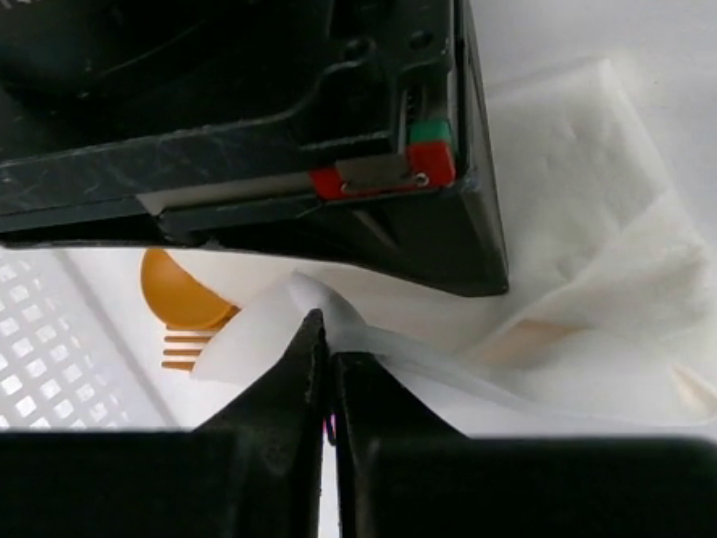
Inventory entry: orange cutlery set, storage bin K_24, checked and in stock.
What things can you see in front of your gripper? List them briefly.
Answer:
Black plastic device, orange spoon and fork, thin white sheets, white perforated basket
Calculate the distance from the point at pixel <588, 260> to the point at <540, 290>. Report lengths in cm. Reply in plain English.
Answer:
Estimated: 1.5 cm.
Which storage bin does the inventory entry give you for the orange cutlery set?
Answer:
Bin K_24
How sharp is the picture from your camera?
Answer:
The image is somewhat soft and grainy, with the nearest parts of the gripper blurred.
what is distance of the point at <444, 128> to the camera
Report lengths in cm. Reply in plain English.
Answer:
That's 7.9 cm.
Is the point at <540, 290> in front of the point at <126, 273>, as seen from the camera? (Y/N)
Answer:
Y
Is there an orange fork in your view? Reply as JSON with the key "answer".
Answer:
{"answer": "yes"}
